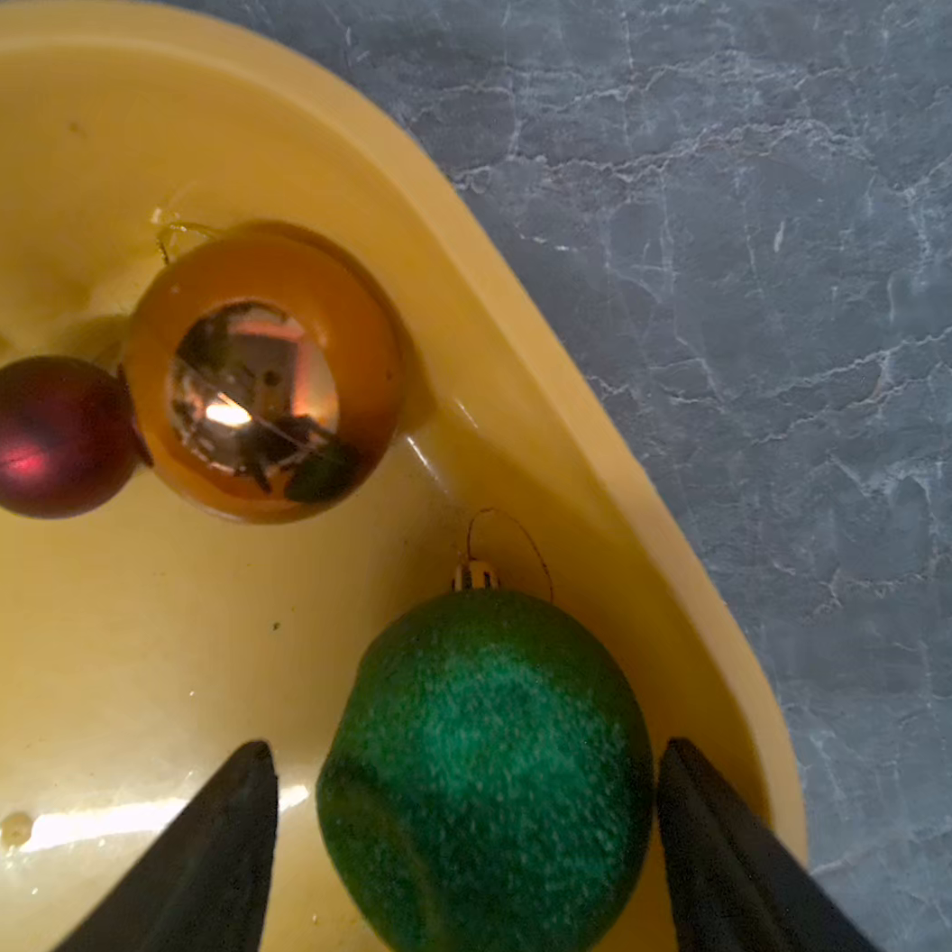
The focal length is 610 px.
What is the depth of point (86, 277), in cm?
11.5
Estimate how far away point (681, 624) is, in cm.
8.4
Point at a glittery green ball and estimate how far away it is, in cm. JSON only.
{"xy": [488, 782], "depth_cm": 8.0}
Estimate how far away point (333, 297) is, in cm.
9.9
